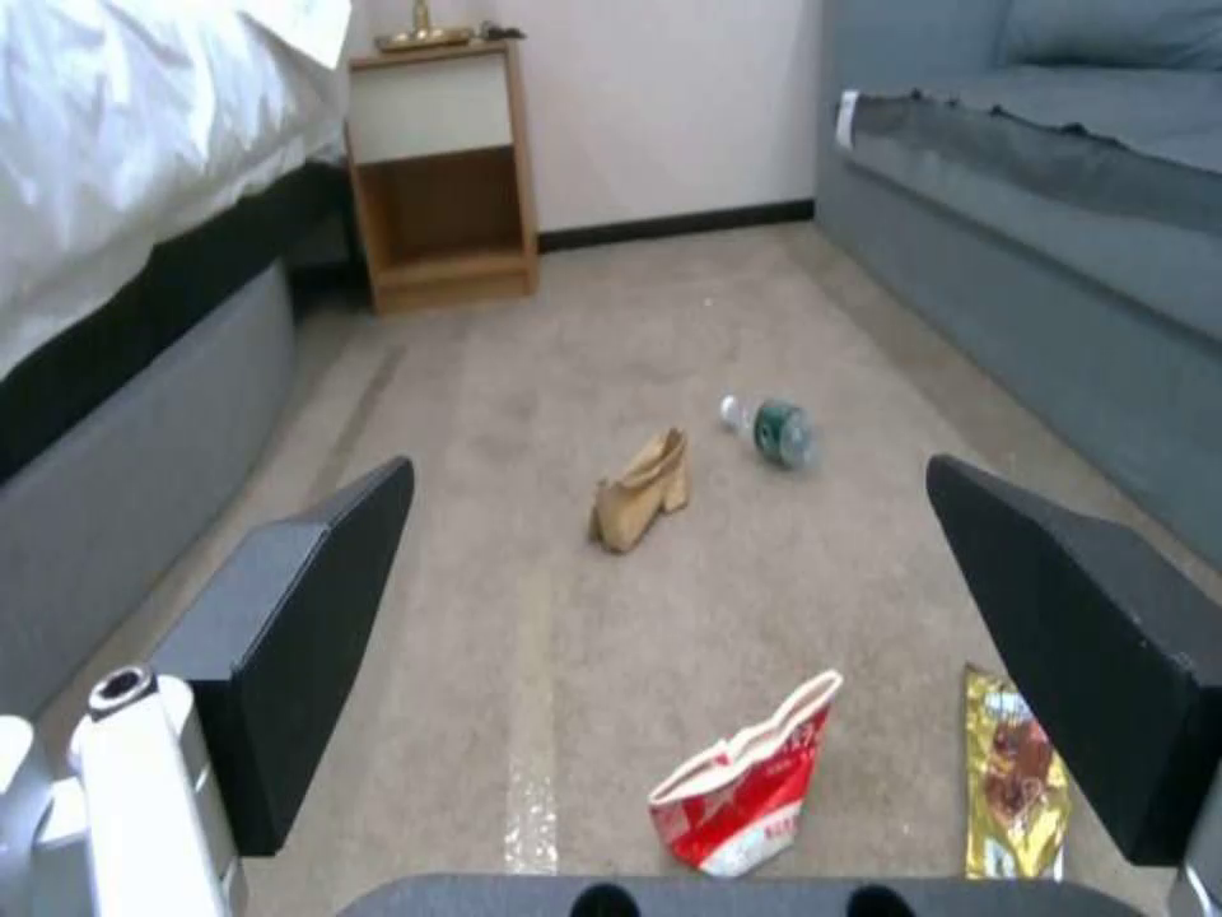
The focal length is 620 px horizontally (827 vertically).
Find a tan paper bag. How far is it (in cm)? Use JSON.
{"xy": [640, 489], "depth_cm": 79.5}
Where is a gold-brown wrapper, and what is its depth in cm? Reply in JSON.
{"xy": [1015, 796], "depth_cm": 47.2}
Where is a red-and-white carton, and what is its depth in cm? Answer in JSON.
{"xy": [745, 794], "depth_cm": 46.0}
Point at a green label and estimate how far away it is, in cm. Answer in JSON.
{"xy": [774, 429], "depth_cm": 84.3}
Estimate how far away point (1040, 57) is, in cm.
136.5
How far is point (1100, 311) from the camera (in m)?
0.739
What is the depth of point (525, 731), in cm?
57.7
